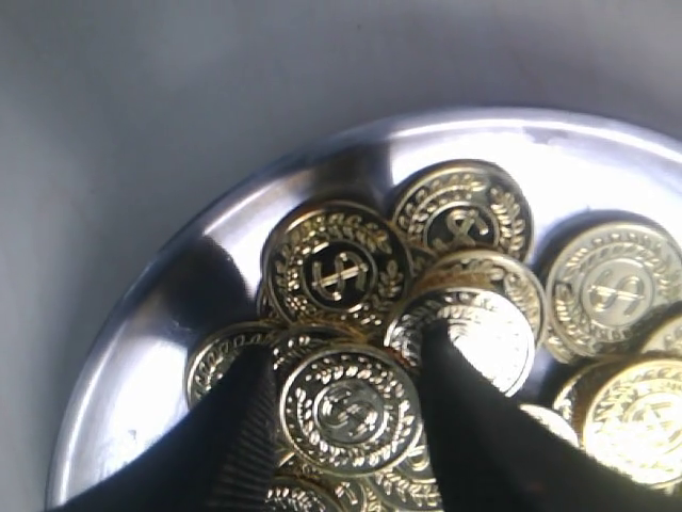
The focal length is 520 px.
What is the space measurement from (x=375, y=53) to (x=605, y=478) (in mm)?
96

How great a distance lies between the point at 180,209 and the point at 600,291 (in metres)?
0.102

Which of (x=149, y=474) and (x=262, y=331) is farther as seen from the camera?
(x=262, y=331)

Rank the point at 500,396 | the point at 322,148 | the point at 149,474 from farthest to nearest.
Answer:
the point at 322,148 > the point at 500,396 > the point at 149,474

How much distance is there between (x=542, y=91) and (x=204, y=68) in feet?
0.262

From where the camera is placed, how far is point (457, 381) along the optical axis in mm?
96

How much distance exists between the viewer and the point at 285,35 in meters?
0.123

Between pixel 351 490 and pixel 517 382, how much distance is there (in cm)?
4.8

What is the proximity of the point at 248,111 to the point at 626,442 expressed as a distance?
120 millimetres

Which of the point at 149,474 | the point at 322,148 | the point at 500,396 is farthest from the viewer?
the point at 322,148

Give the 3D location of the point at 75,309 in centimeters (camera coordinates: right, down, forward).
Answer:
(-6.4, 1.8, 12.9)

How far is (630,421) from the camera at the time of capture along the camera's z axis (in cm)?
12.6

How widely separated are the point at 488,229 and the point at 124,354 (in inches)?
3.47

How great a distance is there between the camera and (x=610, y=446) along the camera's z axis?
0.417ft

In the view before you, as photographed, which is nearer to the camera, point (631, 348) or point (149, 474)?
point (149, 474)

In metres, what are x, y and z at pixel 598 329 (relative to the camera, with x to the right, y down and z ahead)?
(0.061, 0.022, 0.126)

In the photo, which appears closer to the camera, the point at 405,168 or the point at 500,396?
the point at 500,396

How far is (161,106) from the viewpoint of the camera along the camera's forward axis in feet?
0.408

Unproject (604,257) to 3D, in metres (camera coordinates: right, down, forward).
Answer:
(0.062, 0.005, 0.124)

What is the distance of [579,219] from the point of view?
123mm

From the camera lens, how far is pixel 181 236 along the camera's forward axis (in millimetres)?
117

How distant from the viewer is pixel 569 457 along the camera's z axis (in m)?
0.073

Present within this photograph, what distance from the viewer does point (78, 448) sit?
0.402ft
